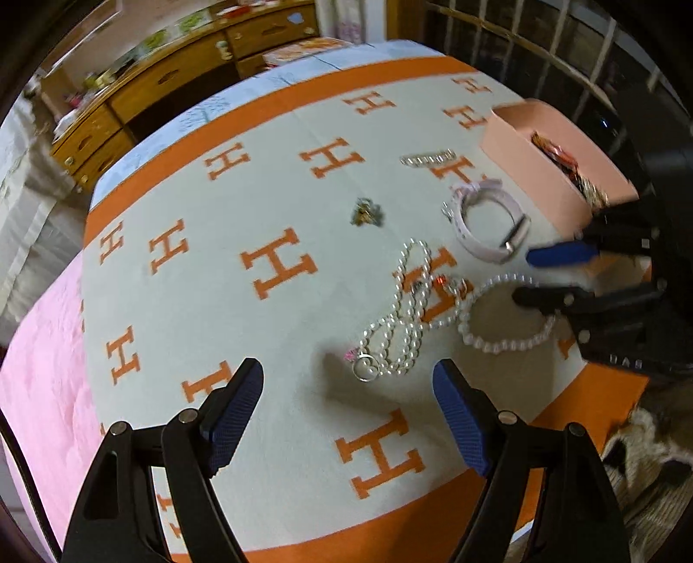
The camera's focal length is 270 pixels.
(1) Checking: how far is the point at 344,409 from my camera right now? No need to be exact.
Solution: Approximately 6 in.
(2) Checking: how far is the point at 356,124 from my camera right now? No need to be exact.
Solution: Approximately 9 in.
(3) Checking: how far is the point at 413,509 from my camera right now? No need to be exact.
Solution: Approximately 5 in.
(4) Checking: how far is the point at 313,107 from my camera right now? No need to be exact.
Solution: Approximately 10 in.
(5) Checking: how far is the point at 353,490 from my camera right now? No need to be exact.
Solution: Approximately 5 in.
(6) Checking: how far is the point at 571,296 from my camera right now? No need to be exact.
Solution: Approximately 4 in.
